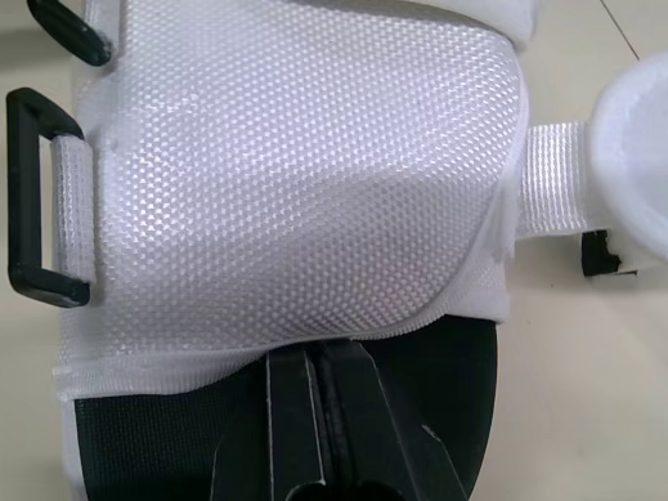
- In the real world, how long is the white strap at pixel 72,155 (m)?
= 0.023
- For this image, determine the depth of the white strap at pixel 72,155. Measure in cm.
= 8.1
